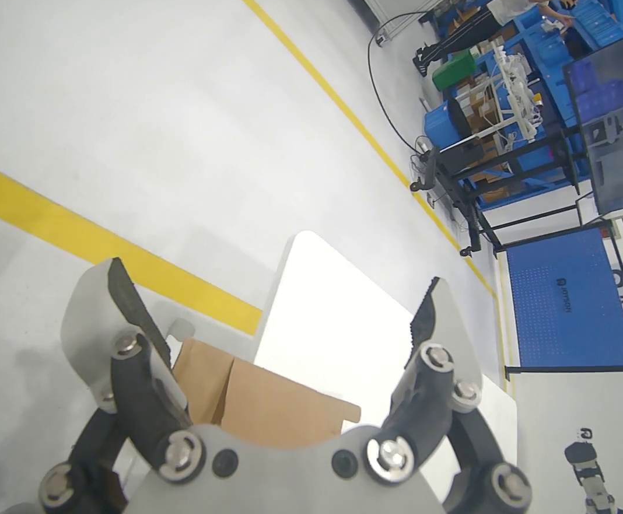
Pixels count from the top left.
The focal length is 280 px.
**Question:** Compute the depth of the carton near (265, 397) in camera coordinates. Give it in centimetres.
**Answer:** 25.6 cm from the camera.

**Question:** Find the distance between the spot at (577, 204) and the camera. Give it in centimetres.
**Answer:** The spot at (577, 204) sits about 251.4 cm away.

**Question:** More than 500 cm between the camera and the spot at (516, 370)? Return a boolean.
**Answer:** false

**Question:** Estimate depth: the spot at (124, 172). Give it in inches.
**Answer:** Approximately 30.3 in.

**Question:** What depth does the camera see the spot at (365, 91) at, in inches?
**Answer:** Roughly 83.4 in from the viewpoint.

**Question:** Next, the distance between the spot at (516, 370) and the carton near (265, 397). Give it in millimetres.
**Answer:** Just about 3624 mm.

